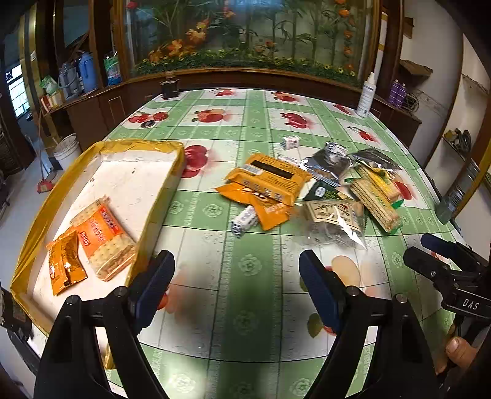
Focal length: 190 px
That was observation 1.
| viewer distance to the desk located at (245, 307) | 15.3 cm |
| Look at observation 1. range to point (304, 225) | 21.5 cm |
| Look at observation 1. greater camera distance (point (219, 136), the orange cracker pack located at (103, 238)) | Point (219, 136) |
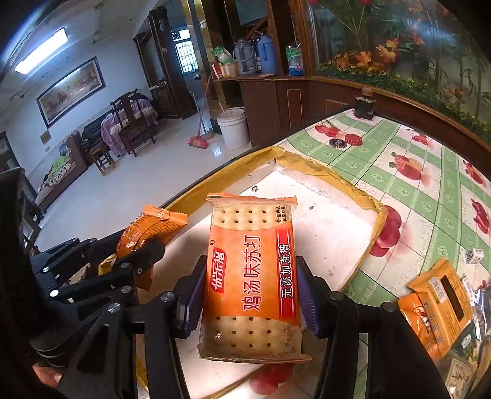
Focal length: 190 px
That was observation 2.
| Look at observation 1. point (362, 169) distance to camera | 27.5 cm |
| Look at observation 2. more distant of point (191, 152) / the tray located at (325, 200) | Point (191, 152) |
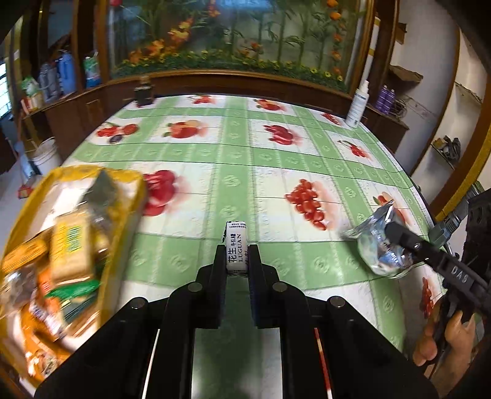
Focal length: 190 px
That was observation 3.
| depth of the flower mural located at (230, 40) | 87.6 cm |
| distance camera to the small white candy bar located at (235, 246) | 11.3 cm |
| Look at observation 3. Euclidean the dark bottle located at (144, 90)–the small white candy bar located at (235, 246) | 54.9 cm |
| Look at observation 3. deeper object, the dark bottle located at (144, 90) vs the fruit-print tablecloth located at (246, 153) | The dark bottle |
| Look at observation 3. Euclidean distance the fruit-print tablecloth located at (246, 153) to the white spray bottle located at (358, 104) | 44.9 cm |
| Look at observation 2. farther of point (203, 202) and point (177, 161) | Point (177, 161) |
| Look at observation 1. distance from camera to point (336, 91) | 103.6 cm |
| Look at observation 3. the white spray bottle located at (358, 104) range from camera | 44.8 cm |
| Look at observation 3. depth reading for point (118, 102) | 102.6 cm |
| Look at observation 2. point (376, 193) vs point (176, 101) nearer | Point (376, 193) |
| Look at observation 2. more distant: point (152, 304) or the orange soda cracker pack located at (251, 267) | The orange soda cracker pack located at (251, 267) |
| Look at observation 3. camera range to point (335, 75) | 99.2 cm |
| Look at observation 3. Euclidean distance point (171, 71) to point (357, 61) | 129.0 cm |
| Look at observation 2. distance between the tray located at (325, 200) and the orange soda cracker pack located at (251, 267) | 16.8 cm |
